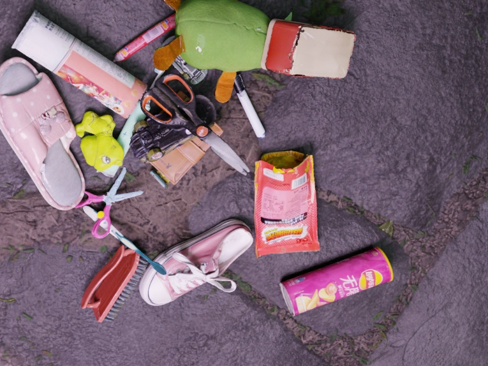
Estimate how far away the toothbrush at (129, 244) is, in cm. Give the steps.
Opposite edges: (84, 205), (166, 272)
Actual size across the view ~ 18.9 cm
Size in the image = sqrt((166 - 84)**2 + (272 - 205)**2) = 106 px
Focal length ~ 590 px
Depth = focal length * actual size / size in the image = 590 * 18.9 / 106 = 105.2 cm
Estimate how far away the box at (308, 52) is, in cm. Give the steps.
Opposite edges: (264, 42), (351, 56)
Actual size across the view ~ 14.5 cm
Size in the image = sqrt((351 - 264)**2 + (56 - 42)**2) = 88 px
Depth = focal length * actual size / size in the image = 590 * 14.5 / 88 = 97.2 cm
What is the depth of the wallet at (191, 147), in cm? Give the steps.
Opposite edges: (215, 106), (160, 185)
Actual size across the view ~ 16.7 cm
Size in the image = sqrt((215 - 160)**2 + (185 - 106)**2) = 96 px
Depth = focal length * actual size / size in the image = 590 * 16.7 / 96 = 102.6 cm
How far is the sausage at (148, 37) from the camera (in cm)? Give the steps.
Opposite edges: (113, 59), (174, 19)
Actual size across the view ~ 12.2 cm
Size in the image = sqrt((174 - 113)**2 + (59 - 19)**2) = 73 px
Depth = focal length * actual size / size in the image = 590 * 12.2 / 73 = 98.6 cm
